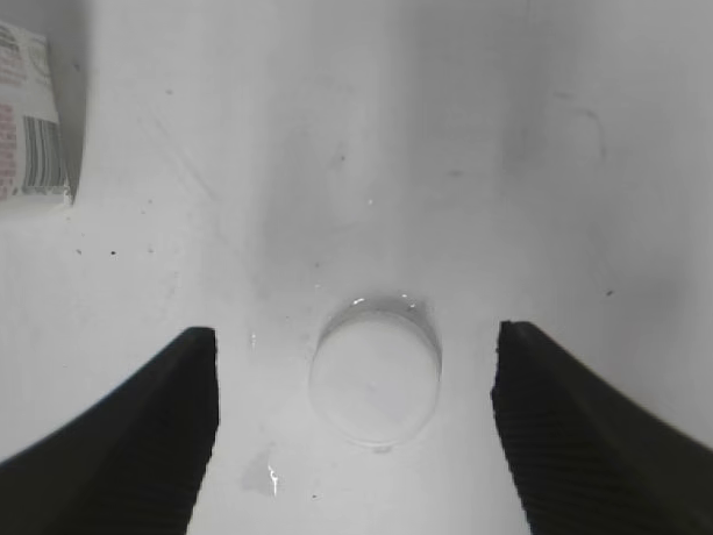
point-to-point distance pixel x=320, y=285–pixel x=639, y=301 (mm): 98
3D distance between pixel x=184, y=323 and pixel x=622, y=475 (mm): 150
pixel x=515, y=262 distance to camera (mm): 176
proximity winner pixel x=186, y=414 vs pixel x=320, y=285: pixel x=186, y=414
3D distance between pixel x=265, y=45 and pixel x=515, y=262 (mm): 101
